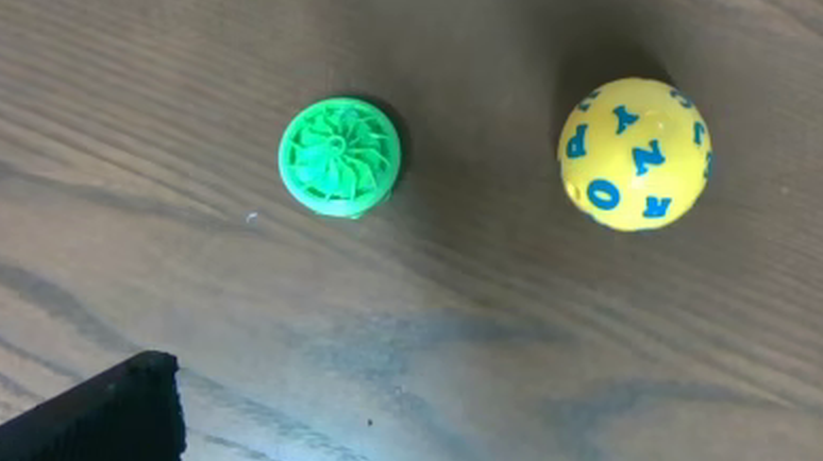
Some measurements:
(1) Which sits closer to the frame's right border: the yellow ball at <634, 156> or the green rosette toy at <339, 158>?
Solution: the yellow ball
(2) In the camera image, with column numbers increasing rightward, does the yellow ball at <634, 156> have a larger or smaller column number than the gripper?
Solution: larger
